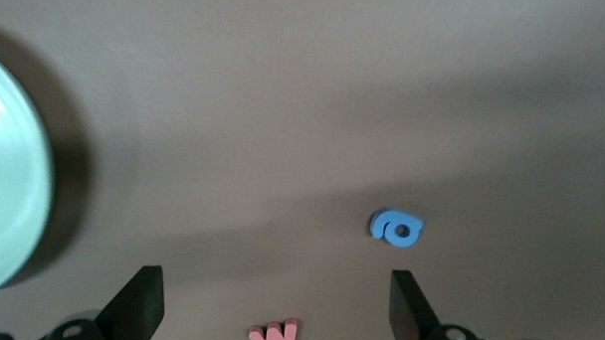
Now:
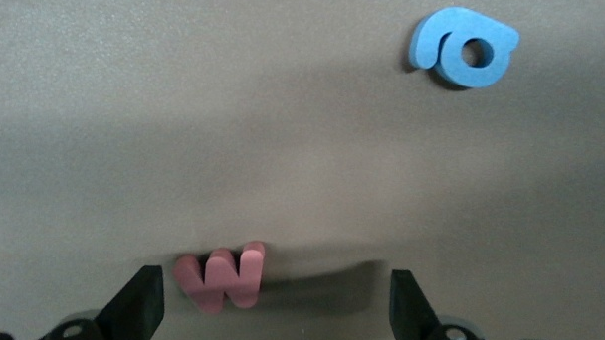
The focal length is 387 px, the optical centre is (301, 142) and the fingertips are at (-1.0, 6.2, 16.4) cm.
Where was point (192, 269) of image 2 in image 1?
[259, 334]
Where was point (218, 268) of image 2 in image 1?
[272, 333]
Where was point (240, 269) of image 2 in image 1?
[284, 333]
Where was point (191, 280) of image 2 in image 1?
out of view
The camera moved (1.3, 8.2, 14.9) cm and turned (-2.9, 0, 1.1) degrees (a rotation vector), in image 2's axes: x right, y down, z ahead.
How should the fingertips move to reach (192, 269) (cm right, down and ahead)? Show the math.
Match in image 1: (259, 334)
Lens distortion: small
Without the rotation = (259, 334) rotated by (2.9, 0, -1.1) degrees = (263, 311)
Shift in x = 263 - 192 = 71 px
Pixels from centre = 263 - 301 = -38 px
Depth = (focal length * move right - pixels from centre * move ahead) / shift = (387 * 1.3 - (-38) * 14.9) / 71 = (503.1 - (-566.2)) / 71 = 1069.3 / 71 = 15.1 cm
Right of the camera = (x - centre x) * depth / focal length = (192 - 301) * 15.1 / 387 = -4.3 cm
Down from the camera = (y - centre y) * depth / focal length = (269 - 142) * 15.1 / 387 = 5.0 cm
From the fingertips = (right, down, depth) - fingertips = (-4.3, 5.0, 15.1) - (-1.0, 6.2, 16.4) = (-3.3, -1.2, -1.3) cm
Between the fingers? maybe
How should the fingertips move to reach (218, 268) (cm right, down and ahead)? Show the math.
Match in image 1: (272, 333)
Lens distortion: small
Without the rotation = (272, 333) rotated by (2.9, 0, -1.1) degrees = (276, 310)
Shift in x = 276 - 218 = 58 px
Pixels from centre = 276 - 301 = -25 px
Depth = (focal length * move right - pixels from centre * move ahead) / shift = (387 * 1.3 - (-25) * 14.9) / 58 = (503.1 - (-372.5)) / 58 = 875.6 / 58 = 15.1 cm
Right of the camera = (x - centre x) * depth / focal length = (218 - 301) * 15.1 / 387 = -3.2 cm
Down from the camera = (y - centre y) * depth / focal length = (268 - 142) * 15.1 / 387 = 4.9 cm
From the fingertips = (right, down, depth) - fingertips = (-3.2, 4.9, 15.1) - (-1.0, 6.2, 16.4) = (-2.2, -1.3, -1.3) cm
Between the fingers? maybe
